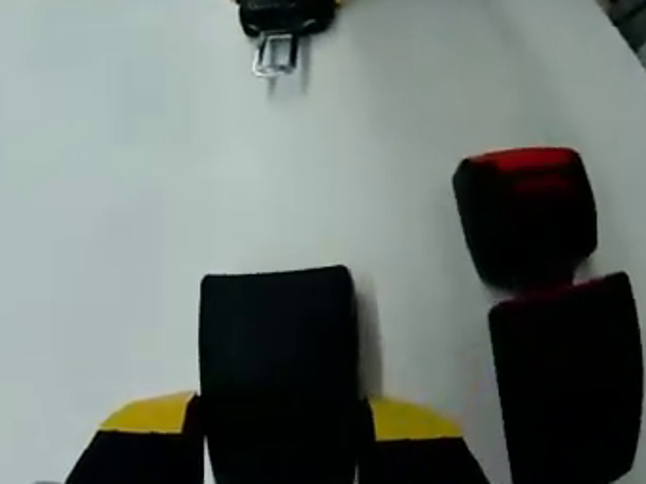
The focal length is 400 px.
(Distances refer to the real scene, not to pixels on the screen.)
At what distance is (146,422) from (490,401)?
120 millimetres

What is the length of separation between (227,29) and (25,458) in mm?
275

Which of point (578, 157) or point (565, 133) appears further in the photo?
point (565, 133)

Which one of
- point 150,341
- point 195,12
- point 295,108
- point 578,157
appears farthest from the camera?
point 195,12

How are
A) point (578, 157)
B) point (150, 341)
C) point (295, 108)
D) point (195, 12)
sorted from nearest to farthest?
1. point (578, 157)
2. point (150, 341)
3. point (295, 108)
4. point (195, 12)

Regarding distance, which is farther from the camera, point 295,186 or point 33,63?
point 33,63

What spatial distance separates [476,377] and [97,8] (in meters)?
0.364

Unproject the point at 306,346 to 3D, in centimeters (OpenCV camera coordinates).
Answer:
(-0.4, 3.0, 11.1)

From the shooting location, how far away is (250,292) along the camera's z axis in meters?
0.117

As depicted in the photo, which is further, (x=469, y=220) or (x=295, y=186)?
(x=295, y=186)

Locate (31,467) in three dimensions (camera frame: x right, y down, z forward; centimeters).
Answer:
(-14.2, 12.2, 14.0)

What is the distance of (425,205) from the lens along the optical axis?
16.6 centimetres

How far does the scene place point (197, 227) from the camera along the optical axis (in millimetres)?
174

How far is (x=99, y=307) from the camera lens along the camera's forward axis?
0.166 meters

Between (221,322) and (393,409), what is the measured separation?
2.17 inches

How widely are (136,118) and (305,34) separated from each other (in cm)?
10.6

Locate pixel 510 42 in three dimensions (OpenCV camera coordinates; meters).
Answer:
(0.111, -0.109, 0.190)

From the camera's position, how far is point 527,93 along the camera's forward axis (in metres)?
0.178

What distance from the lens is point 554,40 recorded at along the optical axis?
0.618 ft

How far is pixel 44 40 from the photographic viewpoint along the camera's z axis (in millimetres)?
251

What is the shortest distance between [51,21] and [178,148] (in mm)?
238

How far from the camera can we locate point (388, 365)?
0.147 meters

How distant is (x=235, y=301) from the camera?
0.381ft
